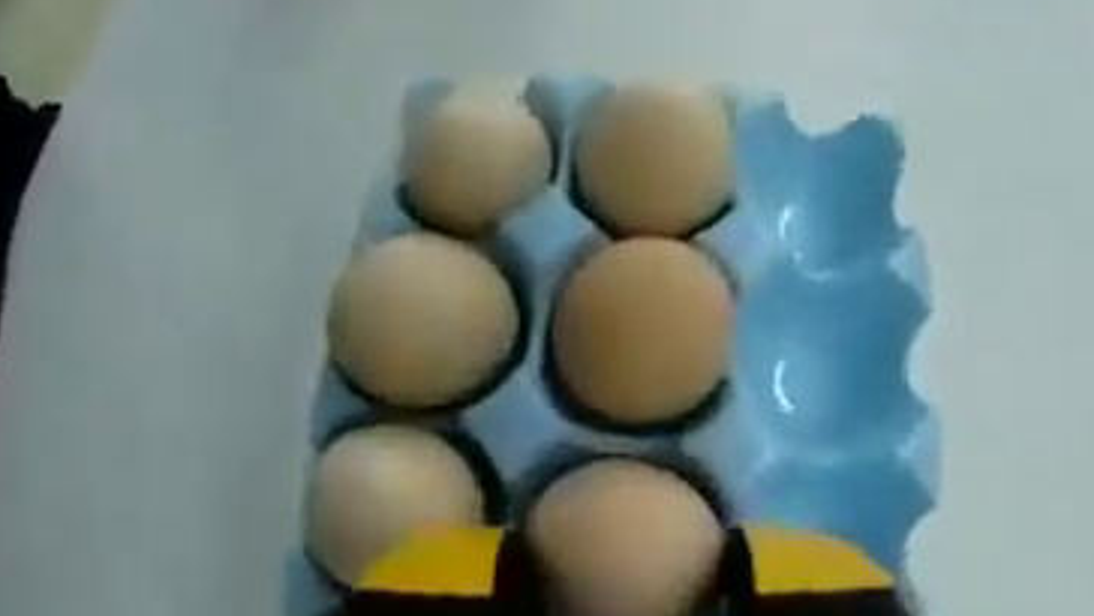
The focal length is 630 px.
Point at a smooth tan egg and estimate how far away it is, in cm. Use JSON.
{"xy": [653, 148], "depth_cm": 14.6}
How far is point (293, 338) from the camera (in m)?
0.171
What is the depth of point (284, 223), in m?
0.188
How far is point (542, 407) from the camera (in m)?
0.128
